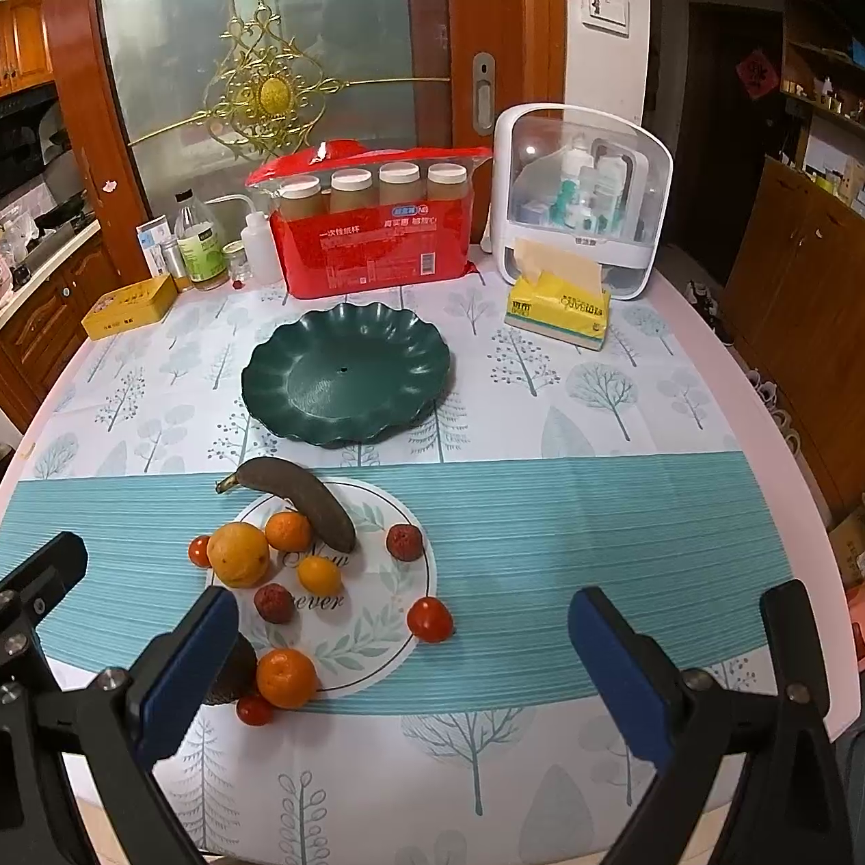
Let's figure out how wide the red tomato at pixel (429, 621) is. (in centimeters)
3.3 cm
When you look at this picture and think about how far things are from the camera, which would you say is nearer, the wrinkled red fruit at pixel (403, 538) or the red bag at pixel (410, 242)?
the wrinkled red fruit
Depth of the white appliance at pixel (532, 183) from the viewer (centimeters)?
50.0 cm
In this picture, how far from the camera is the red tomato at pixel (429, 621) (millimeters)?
291 mm
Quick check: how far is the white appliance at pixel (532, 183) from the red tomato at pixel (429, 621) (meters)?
0.608 m
